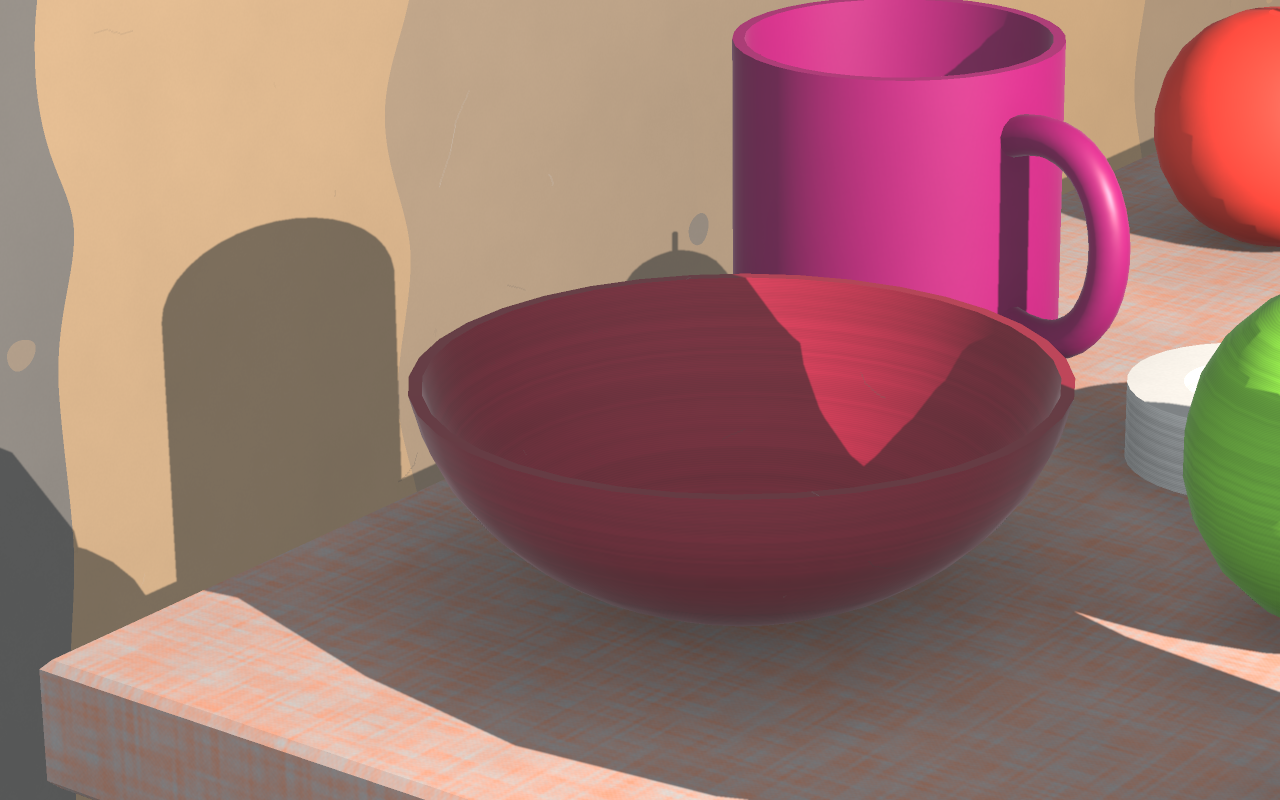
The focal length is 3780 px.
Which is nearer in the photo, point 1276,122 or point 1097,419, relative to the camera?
point 1097,419

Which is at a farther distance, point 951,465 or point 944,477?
point 951,465

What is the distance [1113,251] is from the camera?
2.926 feet

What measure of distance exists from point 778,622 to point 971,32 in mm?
227

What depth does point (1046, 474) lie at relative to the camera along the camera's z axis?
35.18 inches

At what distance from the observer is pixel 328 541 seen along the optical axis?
85.9cm

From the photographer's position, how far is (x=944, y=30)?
0.97 m

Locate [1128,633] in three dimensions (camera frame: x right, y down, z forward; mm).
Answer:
(104, 50, 805)

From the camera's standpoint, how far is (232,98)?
115.7 cm

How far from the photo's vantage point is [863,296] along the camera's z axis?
88.4 cm

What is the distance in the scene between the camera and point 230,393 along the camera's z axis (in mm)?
1183

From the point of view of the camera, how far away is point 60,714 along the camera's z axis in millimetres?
799

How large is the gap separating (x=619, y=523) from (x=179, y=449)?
0.43 m

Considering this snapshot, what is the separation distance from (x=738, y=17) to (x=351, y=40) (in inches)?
8.37

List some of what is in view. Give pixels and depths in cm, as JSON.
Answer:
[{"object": "bowl", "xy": [741, 426], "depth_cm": 88.5}]

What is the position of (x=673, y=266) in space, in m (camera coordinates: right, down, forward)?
(0.012, -0.048, 1.363)

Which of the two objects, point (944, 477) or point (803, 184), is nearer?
point (944, 477)

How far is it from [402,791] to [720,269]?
0.66 meters
